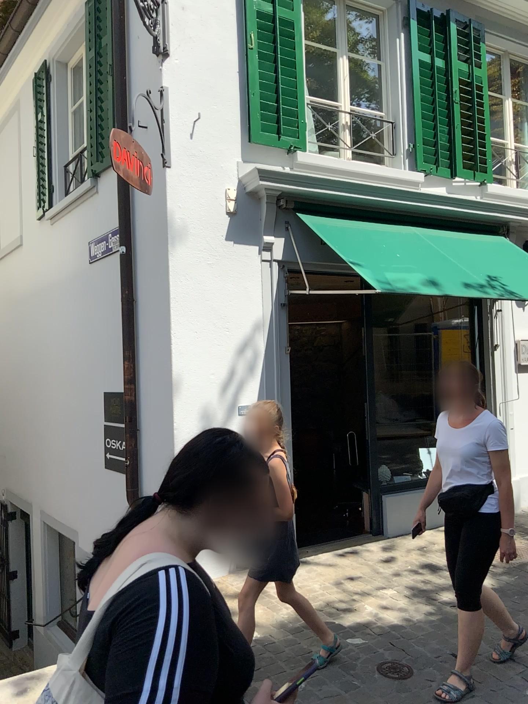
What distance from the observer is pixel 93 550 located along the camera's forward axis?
47.6 inches

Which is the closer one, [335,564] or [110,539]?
[110,539]

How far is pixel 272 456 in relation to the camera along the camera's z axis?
2949 mm

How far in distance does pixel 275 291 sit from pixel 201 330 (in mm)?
731

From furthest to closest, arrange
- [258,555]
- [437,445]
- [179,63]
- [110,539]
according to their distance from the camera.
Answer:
1. [179,63]
2. [437,445]
3. [258,555]
4. [110,539]

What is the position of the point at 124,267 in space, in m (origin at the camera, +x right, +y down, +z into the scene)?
(-1.15, -0.68, 4.78)

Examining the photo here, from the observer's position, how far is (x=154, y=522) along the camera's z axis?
47.4 inches

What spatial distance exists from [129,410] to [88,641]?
3.83 metres

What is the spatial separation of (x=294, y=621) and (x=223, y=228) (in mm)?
2842

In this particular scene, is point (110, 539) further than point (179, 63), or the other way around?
point (179, 63)

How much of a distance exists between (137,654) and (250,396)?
3.68m

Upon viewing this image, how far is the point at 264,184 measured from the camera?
4.75m

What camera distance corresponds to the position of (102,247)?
4961 millimetres

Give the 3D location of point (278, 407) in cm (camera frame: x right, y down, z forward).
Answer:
(7, 30, 304)

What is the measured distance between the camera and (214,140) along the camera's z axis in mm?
4574

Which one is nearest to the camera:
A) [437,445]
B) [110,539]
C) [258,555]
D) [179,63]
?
[110,539]

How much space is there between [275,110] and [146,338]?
215cm

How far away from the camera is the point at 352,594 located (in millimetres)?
3977

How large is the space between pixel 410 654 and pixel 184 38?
4.50m

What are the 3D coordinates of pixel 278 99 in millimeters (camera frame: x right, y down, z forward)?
(104, -2063, 4820)

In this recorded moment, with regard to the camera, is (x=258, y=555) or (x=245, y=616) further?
(x=245, y=616)

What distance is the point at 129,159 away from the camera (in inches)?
175

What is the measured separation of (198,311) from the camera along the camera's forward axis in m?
4.47
